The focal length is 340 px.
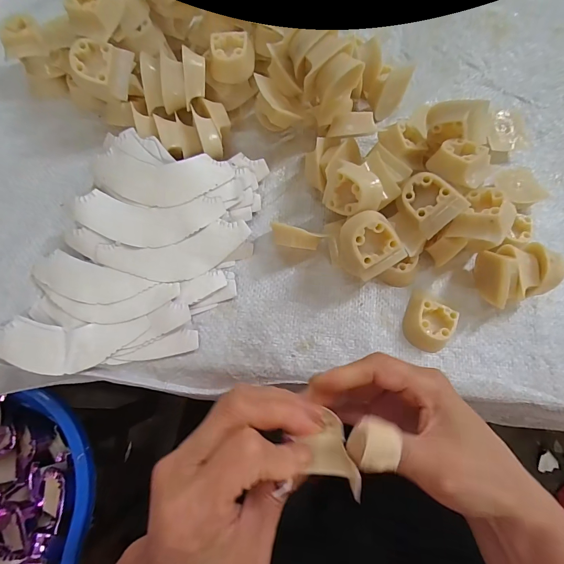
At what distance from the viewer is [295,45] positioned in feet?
0.85

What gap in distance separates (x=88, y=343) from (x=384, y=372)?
0.21 meters

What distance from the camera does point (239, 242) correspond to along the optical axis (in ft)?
0.91

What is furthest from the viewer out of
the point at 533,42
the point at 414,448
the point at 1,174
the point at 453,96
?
the point at 533,42

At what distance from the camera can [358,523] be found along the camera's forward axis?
37.0cm

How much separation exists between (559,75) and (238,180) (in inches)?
14.79

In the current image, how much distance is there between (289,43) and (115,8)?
13.9 cm

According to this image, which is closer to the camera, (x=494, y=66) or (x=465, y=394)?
(x=465, y=394)

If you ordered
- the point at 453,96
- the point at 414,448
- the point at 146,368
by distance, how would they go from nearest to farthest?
the point at 414,448, the point at 146,368, the point at 453,96

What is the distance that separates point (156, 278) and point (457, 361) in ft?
0.82

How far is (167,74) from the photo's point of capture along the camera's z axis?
26.8cm

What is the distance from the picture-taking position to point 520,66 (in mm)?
373

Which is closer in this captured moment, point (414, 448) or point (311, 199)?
point (414, 448)

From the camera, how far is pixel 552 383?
0.884 ft

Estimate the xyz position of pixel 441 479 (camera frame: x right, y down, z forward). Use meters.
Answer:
(0.077, 0.096, 0.166)

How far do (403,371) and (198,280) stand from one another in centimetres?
16.7

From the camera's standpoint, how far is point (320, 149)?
284mm

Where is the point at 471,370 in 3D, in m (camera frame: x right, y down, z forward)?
(0.149, 0.070, 0.270)

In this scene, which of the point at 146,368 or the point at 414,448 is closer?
the point at 414,448

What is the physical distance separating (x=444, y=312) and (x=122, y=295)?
25.2 centimetres

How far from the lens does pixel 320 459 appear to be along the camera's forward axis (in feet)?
0.56

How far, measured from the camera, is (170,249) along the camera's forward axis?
0.899 ft

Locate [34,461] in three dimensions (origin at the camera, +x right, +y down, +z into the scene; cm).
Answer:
(-26.1, 18.9, 36.0)
